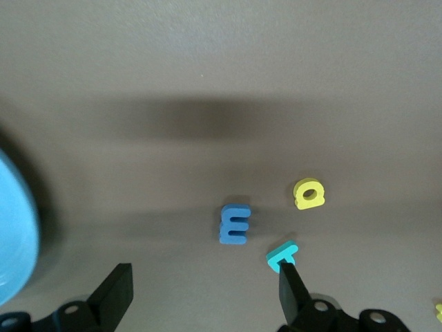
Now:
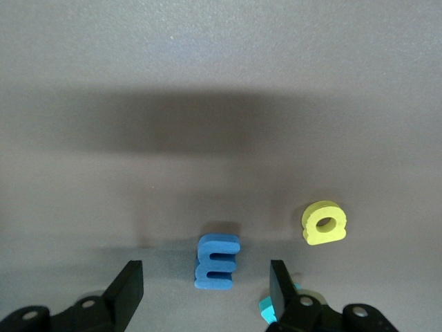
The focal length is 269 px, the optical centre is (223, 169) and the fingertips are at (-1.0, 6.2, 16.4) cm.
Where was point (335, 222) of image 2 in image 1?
[316, 192]
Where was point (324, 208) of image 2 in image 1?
[308, 182]
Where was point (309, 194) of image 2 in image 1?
[297, 172]
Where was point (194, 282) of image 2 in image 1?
[219, 239]
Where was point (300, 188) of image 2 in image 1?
[291, 168]
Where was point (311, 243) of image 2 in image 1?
[300, 208]
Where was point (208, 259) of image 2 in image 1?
[229, 221]
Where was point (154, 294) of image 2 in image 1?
[190, 249]
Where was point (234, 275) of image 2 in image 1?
[247, 233]
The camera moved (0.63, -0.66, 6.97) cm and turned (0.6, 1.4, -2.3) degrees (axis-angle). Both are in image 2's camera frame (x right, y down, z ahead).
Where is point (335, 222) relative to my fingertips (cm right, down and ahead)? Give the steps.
In image 1: (316, 192)
Lens distortion: small
With the camera's turn undone = (316, 192) rotated by (-0.6, -1.4, 2.3) degrees = (308, 198)
Parallax in x = 308 - 335 = -27 px
Pixels from centre = 308 - 223 = 85 px
Depth = (focal length * move right - pixels from centre * move ahead) / parallax = (269 * 0.63 - 85 * 6.97) / (-27) = (169.47 - 592.45) / (-27) = -422.98 / (-27) = 15.7 cm
Right of the camera = (x - centre x) * depth / focal length = (335 - 223) * 15.7 / 269 = 6.5 cm
Down from the camera = (y - centre y) * depth / focal length = (222 - 169) * 15.7 / 269 = 3.1 cm
Offset = (right, down, depth) - fingertips = (6.5, 3.1, 15.7) - (-1.0, 6.2, 16.4) = (7.5, -3.1, -0.7) cm
Between the fingers? no
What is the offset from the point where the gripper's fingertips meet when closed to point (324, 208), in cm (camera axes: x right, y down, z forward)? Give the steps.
In image 1: (308, 182)
Lens distortion: small
With the camera's turn undone = (308, 182) rotated by (-0.6, -1.4, 2.3) degrees = (300, 188)
Parallax in x = 300 - 324 = -24 px
Pixels from centre = 300 - 223 = 77 px
Depth = (focal length * move right - pixels from centre * move ahead) / parallax = (269 * 0.63 - 77 * 6.97) / (-24) = (169.47 - 536.69) / (-24) = -367.22 / (-24) = 15.3 cm
Right of the camera = (x - centre x) * depth / focal length = (324 - 223) * 15.3 / 269 = 5.7 cm
Down from the camera = (y - centre y) * depth / focal length = (208 - 169) * 15.3 / 269 = 2.2 cm
Offset = (right, down, depth) - fingertips = (5.7, 2.2, 15.3) - (-1.0, 6.2, 16.4) = (6.7, -4.0, -1.1) cm
Between the fingers? no
